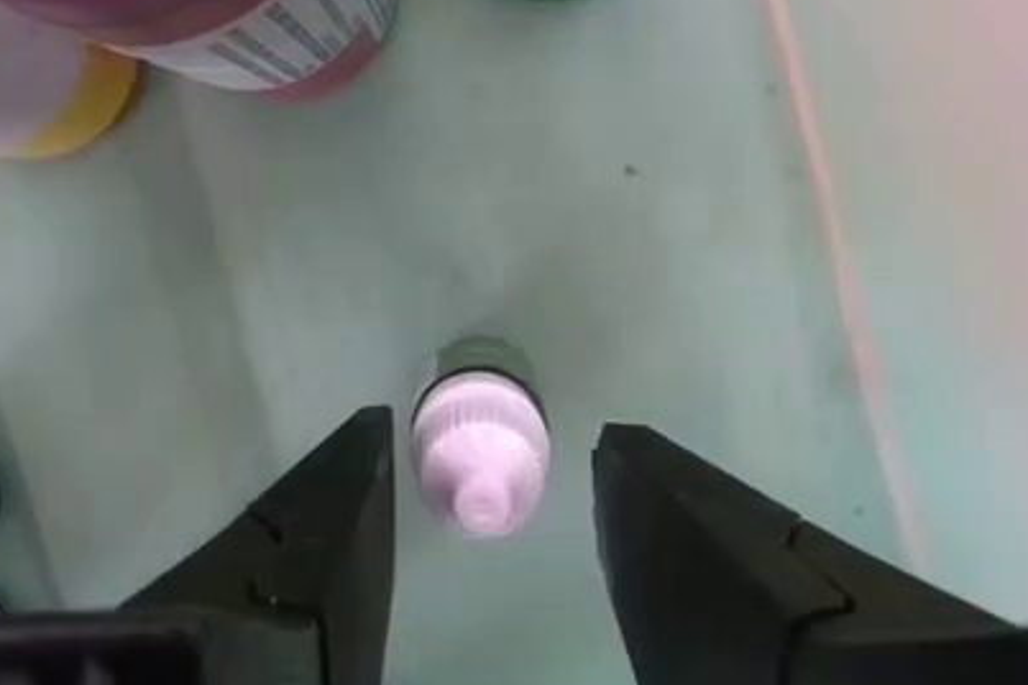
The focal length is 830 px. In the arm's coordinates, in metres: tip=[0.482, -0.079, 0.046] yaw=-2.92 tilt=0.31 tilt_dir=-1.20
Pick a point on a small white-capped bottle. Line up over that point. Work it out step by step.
Small white-capped bottle: at (476, 446)
Going straight down, the gripper lands at: (505, 447)
Offset right in the picture ≈ -0.004 m
Offset up in the picture ≈ 0.004 m
Picture right, in the arm's axes = (cos(yaw), sin(yaw)) = (cos(-2.92), sin(-2.92)) = (-0.976, -0.220)
Picture up, in the arm's axes = (-sin(yaw), cos(yaw)) = (0.220, -0.976)
Move = offset right * picture right + offset up * picture up = -0.004 * (-0.976, -0.220) + 0.004 * (0.220, -0.976) = (0.005, -0.003) m
Target = tip + move = (0.482, -0.079) + (0.005, -0.003) = (0.487, -0.082) m
Length of the move = sqrt(0.005^2 + (-0.003)^2) = 0.006 m
Already lined up (within 0.02 m)? 0.006 < 0.02, so yes
